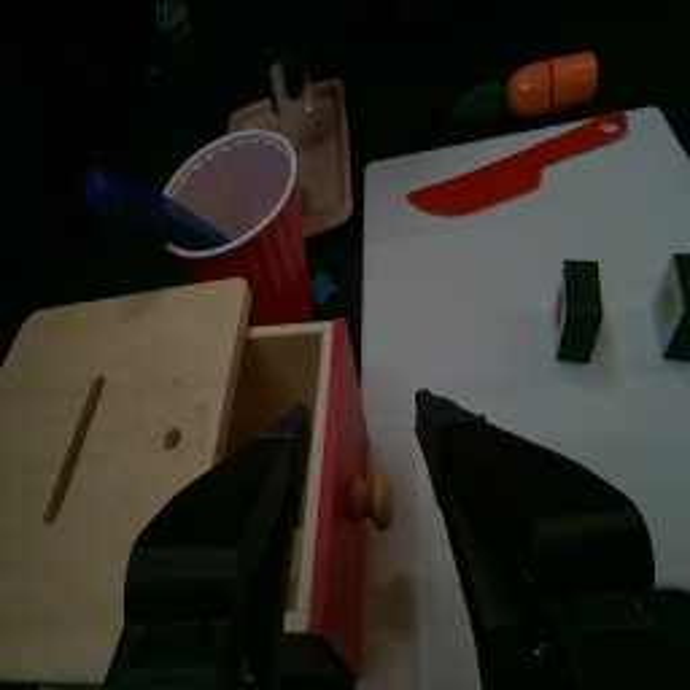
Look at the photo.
Query: Say the depth of the pale wooden box at 136,405. [cm] A rough figure will do. Just the number.
Result: 19
Query: From where the camera is, is the spot at 529,446 the more distant one compared to the spot at 494,316?
Result: no
Query: What's the range from the camera to the spot at 316,629, in cm? A rough figure will do. Just the number.
Result: 14
Query: I want to know how far the spot at 184,30 is from the camera. [cm] A rough figure will do. Just the number.
Result: 66
Query: Taking depth into account, what's the distance between the spot at 238,481 and the pale wooden box at 136,405, in cm? A rough figure will do. Just the number.
Result: 12
Query: So how far is the spot at 203,518 from the spot at 494,316, in cm? A rough figure will do. Just the number.
Result: 25
